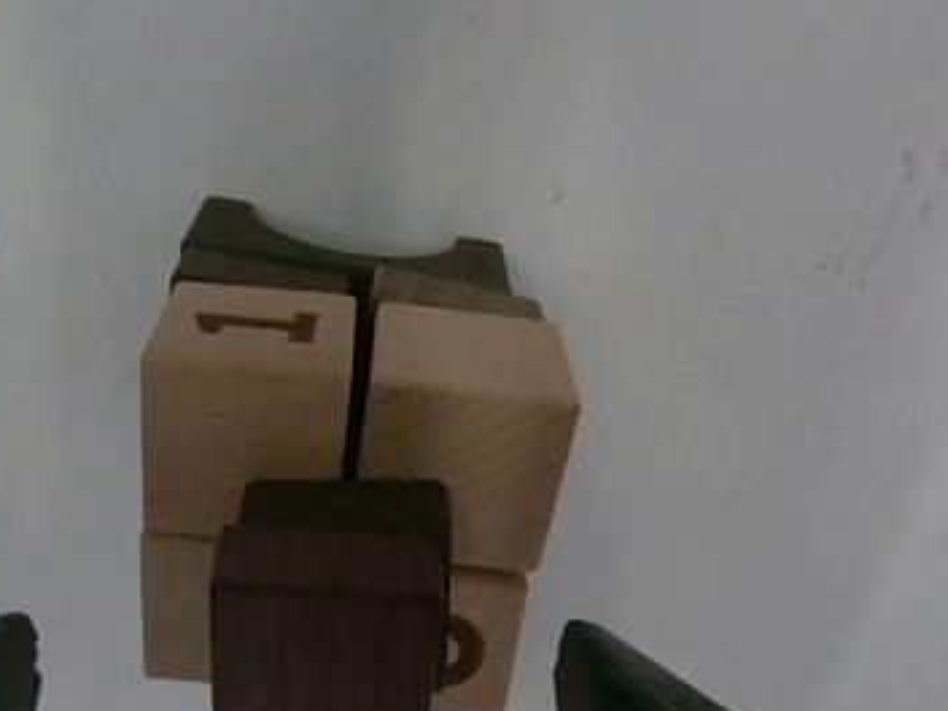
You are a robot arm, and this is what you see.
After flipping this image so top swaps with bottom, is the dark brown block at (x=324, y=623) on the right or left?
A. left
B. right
A. left
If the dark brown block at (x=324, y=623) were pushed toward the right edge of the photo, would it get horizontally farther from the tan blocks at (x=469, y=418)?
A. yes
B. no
B. no
